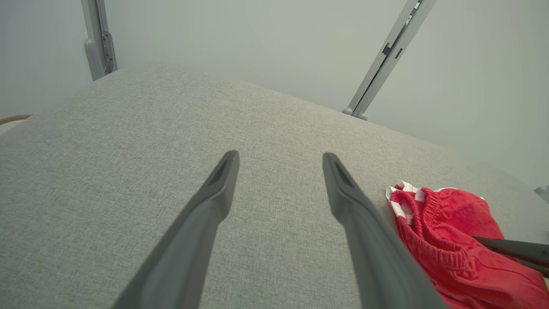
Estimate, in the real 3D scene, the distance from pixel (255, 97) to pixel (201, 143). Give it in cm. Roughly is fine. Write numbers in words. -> Eighteen centimetres.
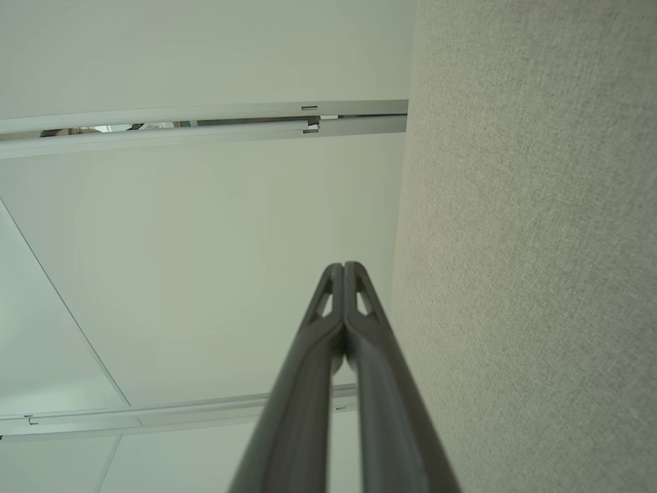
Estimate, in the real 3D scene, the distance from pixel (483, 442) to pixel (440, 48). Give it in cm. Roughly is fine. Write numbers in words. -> Thirty-four centimetres.
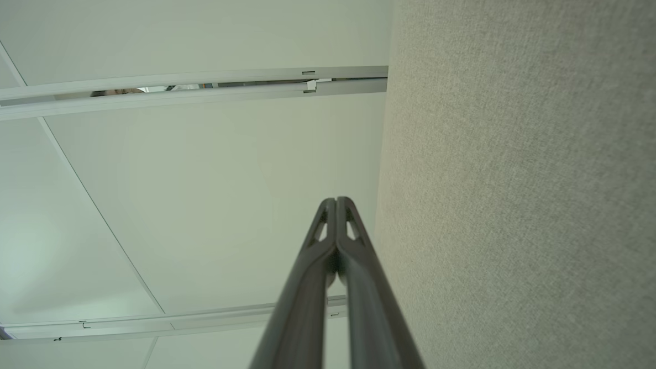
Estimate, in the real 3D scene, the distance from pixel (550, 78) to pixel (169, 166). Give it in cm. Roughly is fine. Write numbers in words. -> Ninety-seven centimetres.
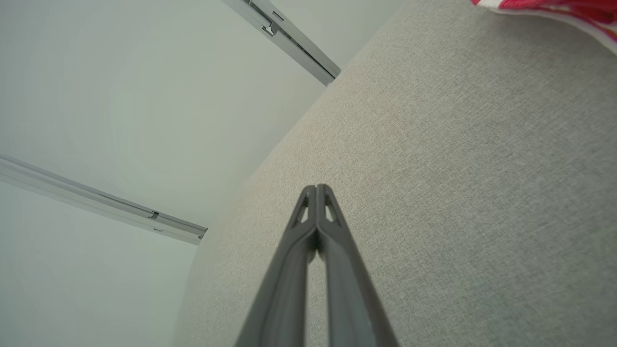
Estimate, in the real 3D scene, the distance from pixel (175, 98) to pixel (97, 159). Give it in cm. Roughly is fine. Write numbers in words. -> Forty-eight centimetres.
